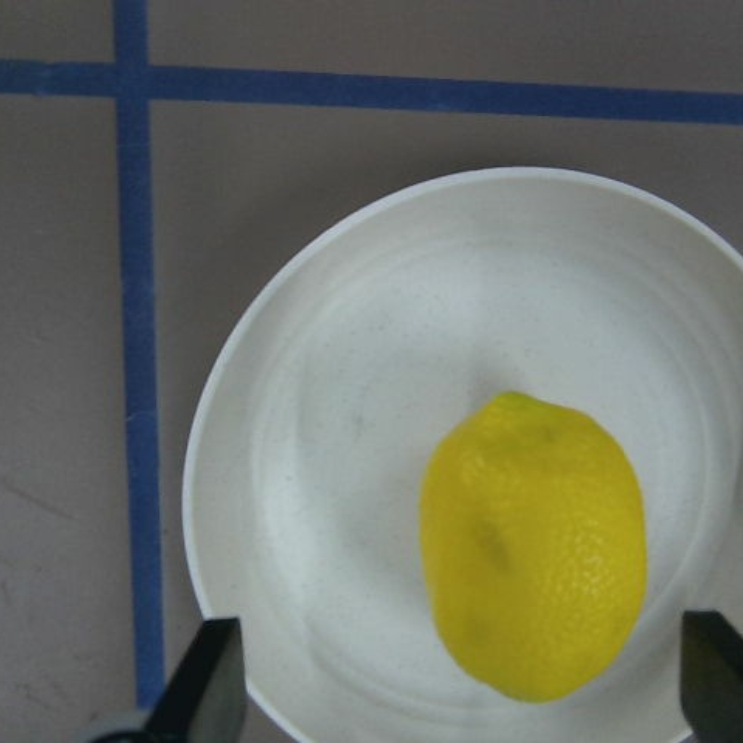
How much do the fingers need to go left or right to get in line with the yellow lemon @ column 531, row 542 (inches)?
Should be 0.8 in right.
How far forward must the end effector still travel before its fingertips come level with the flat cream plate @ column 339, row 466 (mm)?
Around 76 mm forward.
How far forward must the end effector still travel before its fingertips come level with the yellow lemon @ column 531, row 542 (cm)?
Around 2.0 cm to go.
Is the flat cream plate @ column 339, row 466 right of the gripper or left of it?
Easy: left.
